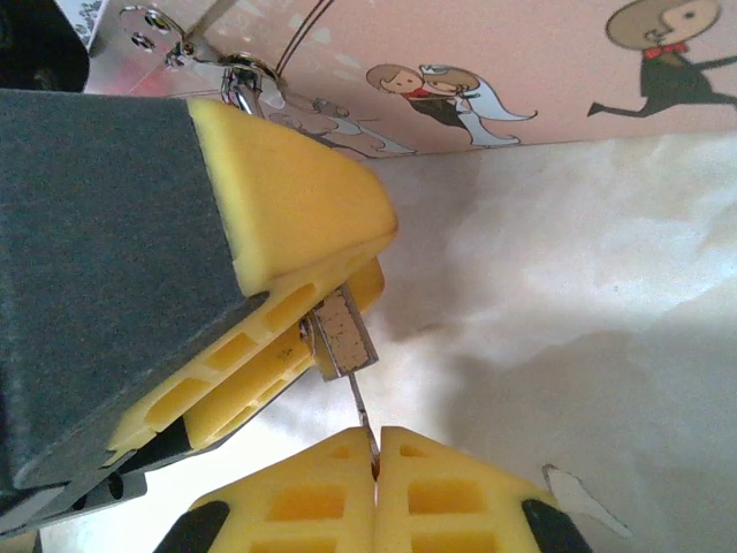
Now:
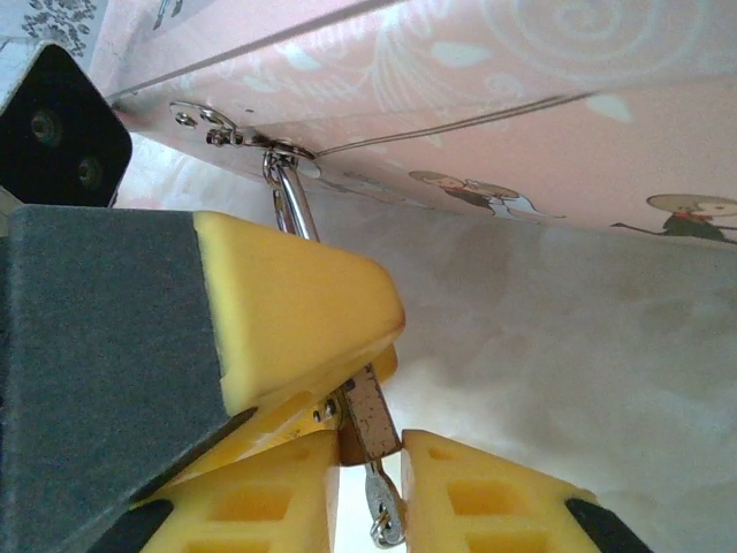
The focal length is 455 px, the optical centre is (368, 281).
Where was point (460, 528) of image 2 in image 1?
on the gripper
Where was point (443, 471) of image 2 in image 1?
on the gripper
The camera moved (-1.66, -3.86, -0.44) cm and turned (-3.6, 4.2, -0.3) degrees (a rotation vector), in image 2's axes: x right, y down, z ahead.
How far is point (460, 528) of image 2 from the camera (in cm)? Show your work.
Same point in image 1: it moves with the camera, so can't triangulate
Depth ≈ 5.8 cm
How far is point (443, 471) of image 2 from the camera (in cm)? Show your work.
Same point in image 1: it moves with the camera, so can't triangulate
Depth ≈ 7.2 cm
